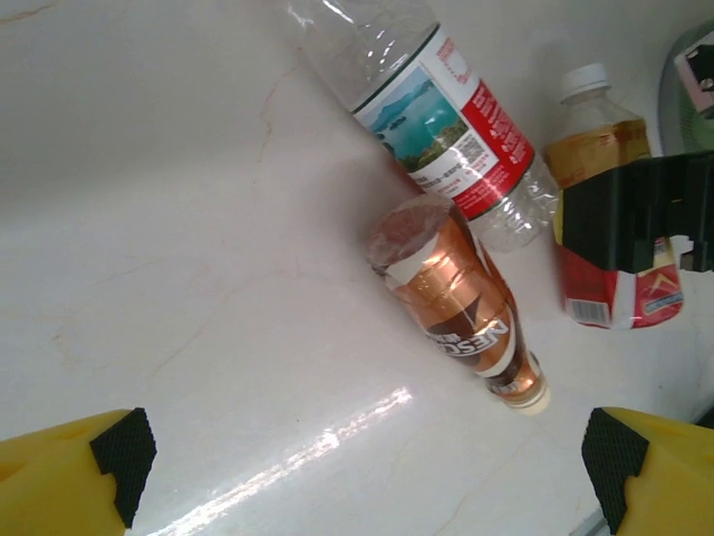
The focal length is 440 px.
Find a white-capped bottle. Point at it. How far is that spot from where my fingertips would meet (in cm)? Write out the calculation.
Where the fingertips would meet: pixel (364, 430), depth ≈ 9.4 cm
White-capped bottle: pixel (385, 56), depth ≈ 21.7 cm
Forward = object depth − fingertip depth = 21.7 − 9.4 = 12.3 cm
Right of the fingertips ≈ 1.2 cm
Down from the fingertips ≈ -14.0 cm
Straight-line distance = √(forward² + right² + down²) = √(12.3² + 1.2² + (-14.0)²) = 18.7 cm
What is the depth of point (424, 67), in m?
0.215
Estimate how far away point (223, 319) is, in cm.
22.6
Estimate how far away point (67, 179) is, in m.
0.196
